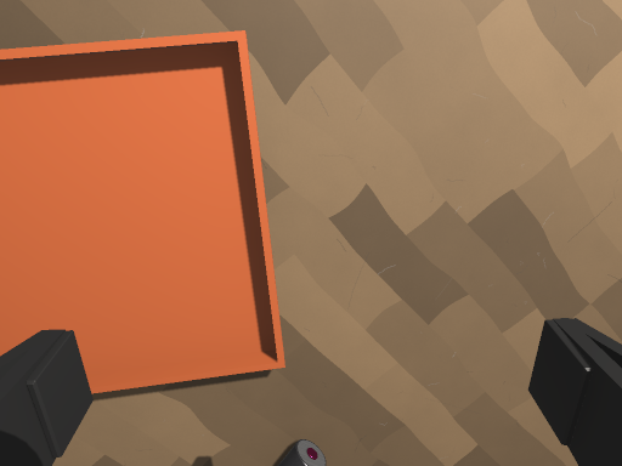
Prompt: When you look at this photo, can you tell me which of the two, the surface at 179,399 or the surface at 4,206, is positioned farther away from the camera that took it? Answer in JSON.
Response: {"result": "surface at 179,399"}

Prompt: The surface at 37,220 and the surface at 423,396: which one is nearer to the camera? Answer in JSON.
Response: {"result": "surface at 37,220"}

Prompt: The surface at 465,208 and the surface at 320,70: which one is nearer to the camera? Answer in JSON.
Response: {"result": "surface at 320,70"}

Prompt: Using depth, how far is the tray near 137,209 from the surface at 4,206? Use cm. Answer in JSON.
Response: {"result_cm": 5.6}

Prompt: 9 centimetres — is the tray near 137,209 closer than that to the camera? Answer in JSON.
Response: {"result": false}

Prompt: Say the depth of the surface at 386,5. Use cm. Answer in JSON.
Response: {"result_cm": 19.1}

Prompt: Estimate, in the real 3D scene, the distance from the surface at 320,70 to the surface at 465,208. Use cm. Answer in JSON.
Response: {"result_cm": 9.8}

